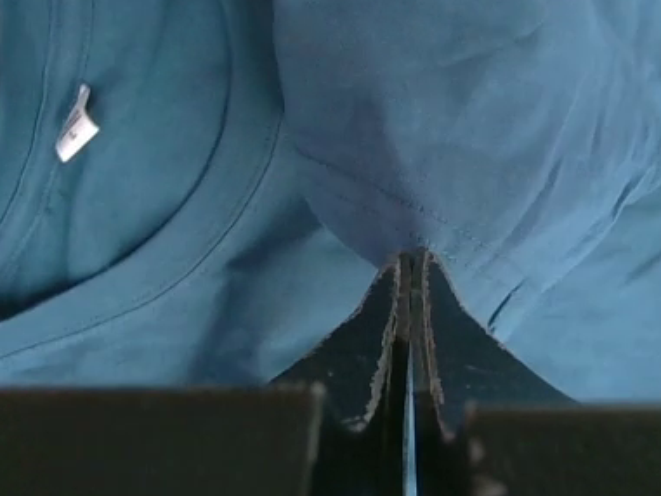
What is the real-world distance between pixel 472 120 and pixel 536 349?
0.405 feet

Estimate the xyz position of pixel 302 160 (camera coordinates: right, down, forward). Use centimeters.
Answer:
(-0.8, -2.7, 21.2)

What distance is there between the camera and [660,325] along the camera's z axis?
0.993 ft

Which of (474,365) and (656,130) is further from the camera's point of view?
(656,130)

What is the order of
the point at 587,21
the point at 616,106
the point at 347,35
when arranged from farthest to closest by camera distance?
the point at 616,106
the point at 587,21
the point at 347,35

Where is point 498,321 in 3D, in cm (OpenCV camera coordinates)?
(6.3, 2.8, 25.3)

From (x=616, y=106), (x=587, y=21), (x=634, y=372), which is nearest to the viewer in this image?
(x=587, y=21)

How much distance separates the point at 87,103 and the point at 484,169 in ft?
0.41

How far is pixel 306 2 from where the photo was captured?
19.5 cm

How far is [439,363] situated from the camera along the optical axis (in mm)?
87

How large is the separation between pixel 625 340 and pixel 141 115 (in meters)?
0.23

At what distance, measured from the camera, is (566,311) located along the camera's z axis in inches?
11.26

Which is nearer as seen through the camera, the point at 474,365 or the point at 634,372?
the point at 474,365

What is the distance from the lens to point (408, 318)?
106 millimetres

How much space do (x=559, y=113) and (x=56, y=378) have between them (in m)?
0.19

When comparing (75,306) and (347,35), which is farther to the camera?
(75,306)

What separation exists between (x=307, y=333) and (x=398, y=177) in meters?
0.08

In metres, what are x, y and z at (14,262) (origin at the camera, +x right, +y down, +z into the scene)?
(-0.097, 0.004, 0.224)

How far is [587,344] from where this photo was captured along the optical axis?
0.967ft

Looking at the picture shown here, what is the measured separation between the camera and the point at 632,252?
28.5 centimetres

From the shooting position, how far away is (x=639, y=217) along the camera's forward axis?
0.28 m

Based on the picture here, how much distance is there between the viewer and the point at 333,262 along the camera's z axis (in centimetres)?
25.1

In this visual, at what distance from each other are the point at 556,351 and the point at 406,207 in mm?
127
